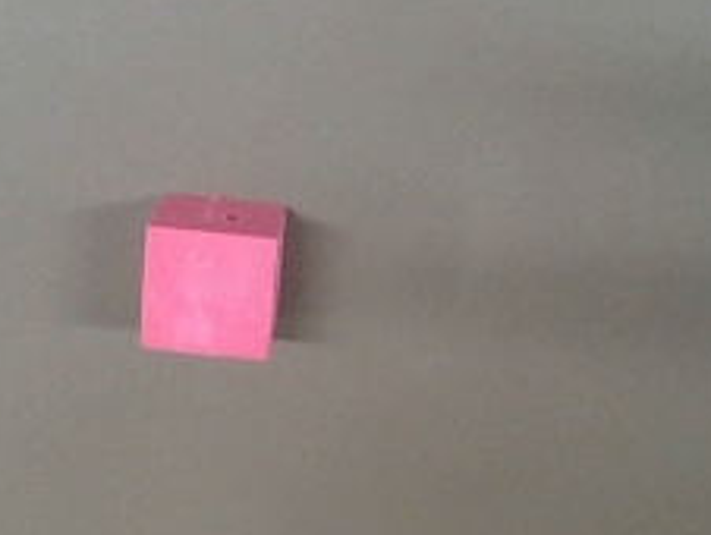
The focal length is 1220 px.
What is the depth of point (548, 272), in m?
0.610
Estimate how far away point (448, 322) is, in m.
0.617
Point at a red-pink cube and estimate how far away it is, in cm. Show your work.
Position in the image: (215, 247)
Opposite edges: (202, 354), (219, 198)
Size in the image = sqrt((219 - 202)^2 + (354 - 198)^2) = 157 px
Actual size: about 7.6 cm
Distance = focal length * actual size / size in the image = 1220 * 7.6 / 157 = 59.1 cm
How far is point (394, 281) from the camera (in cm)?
61.4
